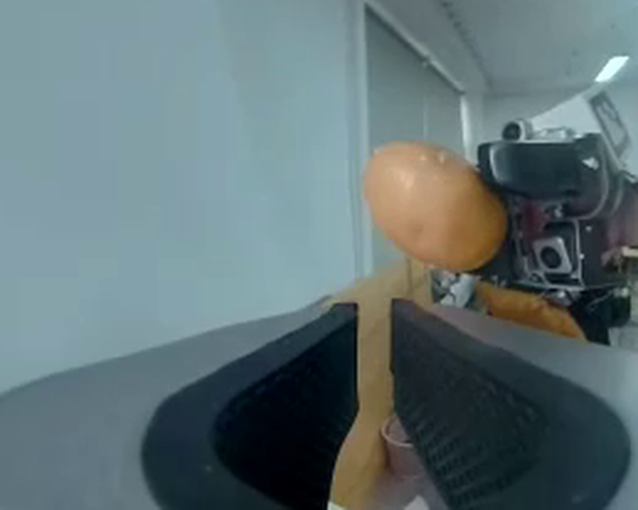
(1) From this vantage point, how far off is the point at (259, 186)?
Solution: roughly 46.0 inches
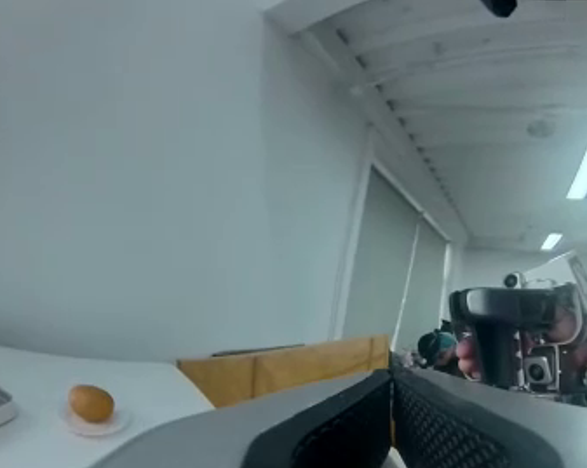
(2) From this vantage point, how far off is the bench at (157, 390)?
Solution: roughly 25.7 inches
